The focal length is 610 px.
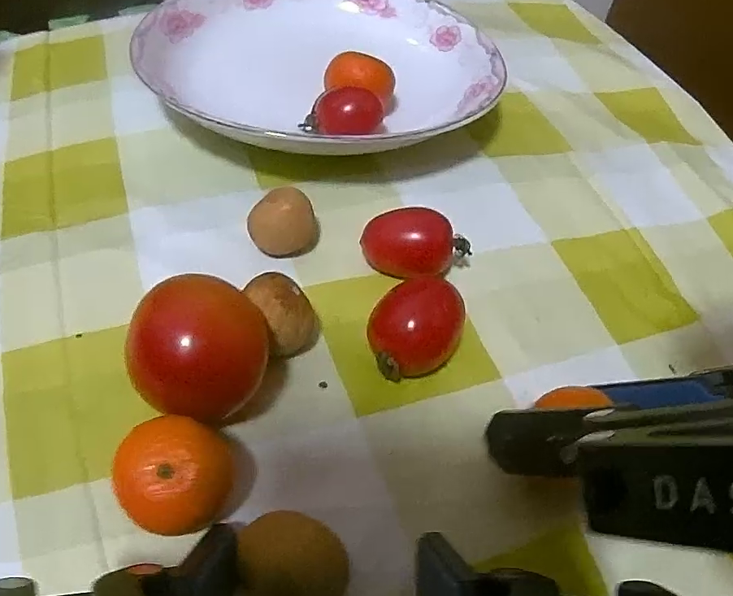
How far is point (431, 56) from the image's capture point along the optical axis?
1.057 feet

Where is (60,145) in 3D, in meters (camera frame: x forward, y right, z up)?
(0.256, -0.141, 0.077)

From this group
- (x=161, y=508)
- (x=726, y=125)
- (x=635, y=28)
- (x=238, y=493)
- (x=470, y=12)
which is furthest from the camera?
(x=635, y=28)

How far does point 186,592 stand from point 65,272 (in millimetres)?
152

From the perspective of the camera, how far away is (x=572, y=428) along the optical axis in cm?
14.2

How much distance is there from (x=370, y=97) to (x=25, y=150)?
6.33 inches

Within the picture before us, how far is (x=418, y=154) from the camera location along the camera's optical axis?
0.927ft

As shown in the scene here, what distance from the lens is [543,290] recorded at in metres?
0.241

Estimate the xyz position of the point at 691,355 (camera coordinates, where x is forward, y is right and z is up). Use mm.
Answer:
(233, 138, -19)

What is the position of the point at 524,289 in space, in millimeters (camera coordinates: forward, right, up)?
(239, 63, 4)

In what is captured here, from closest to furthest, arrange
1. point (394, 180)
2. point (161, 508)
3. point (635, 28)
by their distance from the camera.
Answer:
point (161, 508)
point (394, 180)
point (635, 28)

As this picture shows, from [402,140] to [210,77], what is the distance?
0.116m

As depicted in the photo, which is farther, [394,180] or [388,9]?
[388,9]

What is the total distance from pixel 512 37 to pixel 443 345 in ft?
0.906

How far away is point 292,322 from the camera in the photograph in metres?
0.189

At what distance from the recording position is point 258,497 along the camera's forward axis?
6.60 inches

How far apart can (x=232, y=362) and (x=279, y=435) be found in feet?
0.123

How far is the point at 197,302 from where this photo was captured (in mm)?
160

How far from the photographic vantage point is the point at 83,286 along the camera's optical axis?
0.206m

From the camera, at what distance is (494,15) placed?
15.53 inches

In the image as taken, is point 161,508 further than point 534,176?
No

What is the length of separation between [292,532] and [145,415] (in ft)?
0.212
